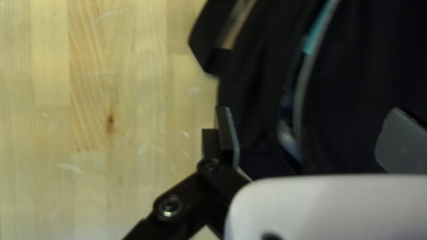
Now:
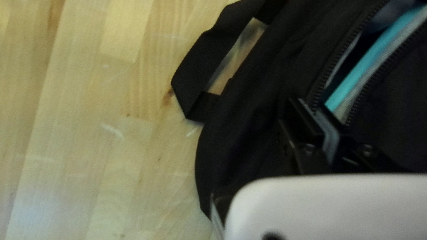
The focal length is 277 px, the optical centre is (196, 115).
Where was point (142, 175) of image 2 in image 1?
[109, 199]
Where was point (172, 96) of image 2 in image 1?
[114, 123]
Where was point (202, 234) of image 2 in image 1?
hidden
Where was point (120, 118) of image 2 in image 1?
[72, 154]
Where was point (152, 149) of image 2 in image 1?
[110, 173]
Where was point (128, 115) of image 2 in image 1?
[78, 150]
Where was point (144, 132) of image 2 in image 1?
[98, 161]
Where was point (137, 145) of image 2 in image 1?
[95, 174]
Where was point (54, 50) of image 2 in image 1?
out of view
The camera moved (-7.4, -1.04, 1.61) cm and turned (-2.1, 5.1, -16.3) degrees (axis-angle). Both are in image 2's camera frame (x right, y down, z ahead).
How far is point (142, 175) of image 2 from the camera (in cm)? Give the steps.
Match in image 1: (109, 199)
Lens distortion: small
Without the rotation = (109, 199) rotated by (2.1, -5.1, 16.3) degrees = (63, 159)
Shift in x = 63 - 142 = -79 px
Pixels from centre = 63 - 196 = -133 px
Depth = (focal length * move right - pixels from centre * move ahead) / shift = (277 * (-7.4) - (-133) * 1.61) / (-79) = (-2049.8 - (-214.13)) / (-79) = -1835.67 / (-79) = 23.2 cm
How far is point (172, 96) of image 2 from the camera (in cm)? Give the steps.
Match in image 1: (114, 123)
Lens distortion: small
Without the rotation = (114, 123) rotated by (2.1, -5.1, 16.3) degrees = (89, 85)
Shift in x = 89 - 172 = -83 px
Pixels from centre = 89 - 196 = -107 px
Depth = (focal length * move right - pixels from centre * move ahead) / shift = (277 * (-7.4) - (-107) * 1.61) / (-83) = (-2049.8 - (-172.27)) / (-83) = -1877.53 / (-83) = 22.6 cm
